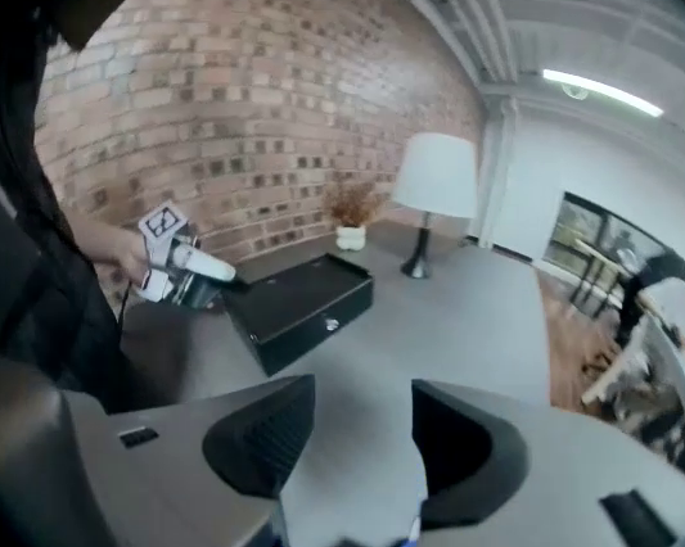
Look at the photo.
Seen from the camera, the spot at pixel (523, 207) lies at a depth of 2180 mm.
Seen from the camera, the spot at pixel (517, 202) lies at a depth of 2237 mm.
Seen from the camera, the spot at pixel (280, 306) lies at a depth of 296 mm.
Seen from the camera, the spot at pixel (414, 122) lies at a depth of 1095 mm.
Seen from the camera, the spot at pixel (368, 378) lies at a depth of 265 mm.
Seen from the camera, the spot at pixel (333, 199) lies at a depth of 606 mm.
